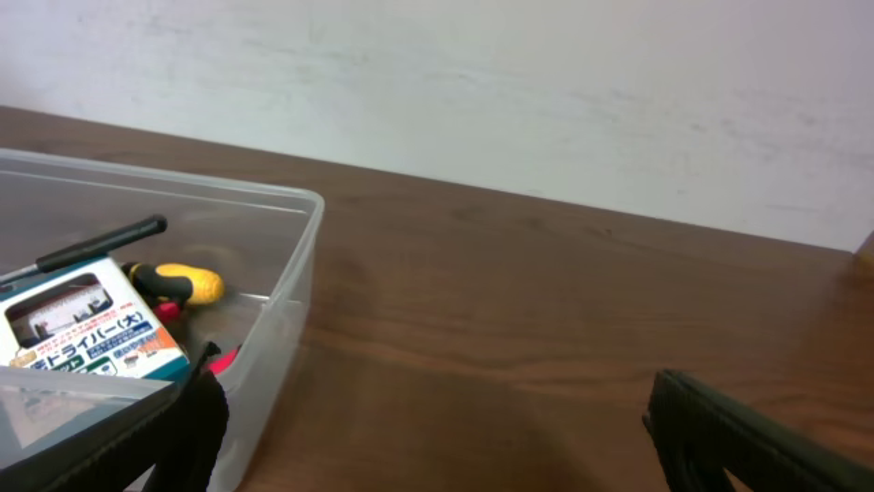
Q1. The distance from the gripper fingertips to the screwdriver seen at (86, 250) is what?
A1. Approximately 30.0 centimeters.

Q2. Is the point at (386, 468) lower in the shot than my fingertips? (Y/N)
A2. Y.

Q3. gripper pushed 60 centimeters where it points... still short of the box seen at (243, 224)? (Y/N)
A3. N.

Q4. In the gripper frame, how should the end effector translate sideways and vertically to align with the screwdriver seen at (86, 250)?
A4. 22.9 centimeters to the left and 5.3 centimeters down.

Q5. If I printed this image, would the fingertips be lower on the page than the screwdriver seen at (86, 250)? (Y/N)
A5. Y.

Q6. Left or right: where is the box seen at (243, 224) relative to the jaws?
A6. Left.

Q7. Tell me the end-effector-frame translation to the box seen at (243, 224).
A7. 14.4 centimeters to the left, 5.4 centimeters down and 23.6 centimeters forward.

